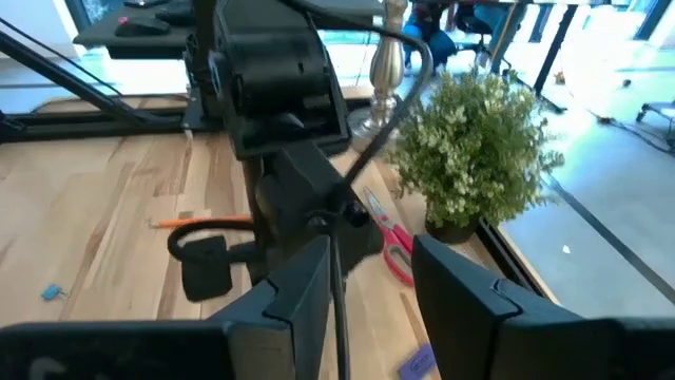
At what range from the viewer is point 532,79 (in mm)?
2988

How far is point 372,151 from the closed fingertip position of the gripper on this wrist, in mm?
135

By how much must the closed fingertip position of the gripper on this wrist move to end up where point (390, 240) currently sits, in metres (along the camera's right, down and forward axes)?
(0.052, 0.048, 0.345)

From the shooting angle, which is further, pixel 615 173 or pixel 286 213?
pixel 615 173

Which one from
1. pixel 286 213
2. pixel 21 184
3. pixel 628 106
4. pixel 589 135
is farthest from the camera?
pixel 628 106

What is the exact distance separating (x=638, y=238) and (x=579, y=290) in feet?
1.84

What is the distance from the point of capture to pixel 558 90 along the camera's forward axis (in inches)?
117.72

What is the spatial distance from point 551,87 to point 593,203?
64.08 inches

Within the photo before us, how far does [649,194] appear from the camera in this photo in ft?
6.36

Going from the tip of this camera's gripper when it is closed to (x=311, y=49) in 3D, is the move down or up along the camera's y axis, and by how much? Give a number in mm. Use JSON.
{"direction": "up", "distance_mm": 112}

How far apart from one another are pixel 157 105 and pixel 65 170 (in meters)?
0.23

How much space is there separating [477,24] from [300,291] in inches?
118.72

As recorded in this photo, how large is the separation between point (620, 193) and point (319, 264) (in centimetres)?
243.9

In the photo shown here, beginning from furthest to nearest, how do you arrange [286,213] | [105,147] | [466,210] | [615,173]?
[615,173], [105,147], [466,210], [286,213]

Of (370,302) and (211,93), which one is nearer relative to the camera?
(370,302)

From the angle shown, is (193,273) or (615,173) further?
(615,173)

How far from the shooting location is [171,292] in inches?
14.94

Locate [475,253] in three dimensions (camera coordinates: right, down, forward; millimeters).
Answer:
(173, 84, 448)

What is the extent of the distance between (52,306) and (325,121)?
360 millimetres

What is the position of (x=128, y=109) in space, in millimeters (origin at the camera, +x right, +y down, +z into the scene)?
(-379, -142, 597)

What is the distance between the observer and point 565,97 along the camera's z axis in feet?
9.46

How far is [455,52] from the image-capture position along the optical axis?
9.507ft

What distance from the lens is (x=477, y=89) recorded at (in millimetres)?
340

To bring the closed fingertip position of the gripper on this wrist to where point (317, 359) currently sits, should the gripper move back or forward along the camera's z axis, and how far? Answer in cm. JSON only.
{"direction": "back", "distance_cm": 2.7}

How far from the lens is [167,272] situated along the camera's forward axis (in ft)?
1.31

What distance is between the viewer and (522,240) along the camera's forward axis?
1.62 metres

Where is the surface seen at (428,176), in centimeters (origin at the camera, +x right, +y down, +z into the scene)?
(8.8, -1.3, 35.4)
